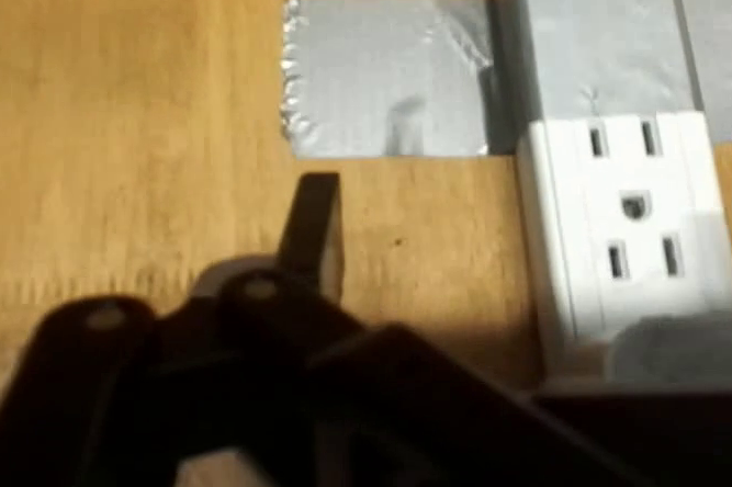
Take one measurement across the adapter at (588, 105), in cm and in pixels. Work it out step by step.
Real size ≈ 4.7 cm
Opposite edges: (513, 119), (698, 86)
Size in pixels = √((698 − 513)² + (119 − 86)²) = 188 px
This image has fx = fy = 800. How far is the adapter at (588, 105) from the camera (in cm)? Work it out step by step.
Distance = focal length × real size ÷ size in pixels = 800 × 4.7 ÷ 188 = 20.0 cm
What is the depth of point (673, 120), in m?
0.198
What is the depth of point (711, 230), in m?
0.191
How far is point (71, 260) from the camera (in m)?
0.208
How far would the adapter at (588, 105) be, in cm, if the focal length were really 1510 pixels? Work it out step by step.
Distance = focal length × real size ÷ size in pixels = 1510 × 4.7 ÷ 188 = 37.8 cm
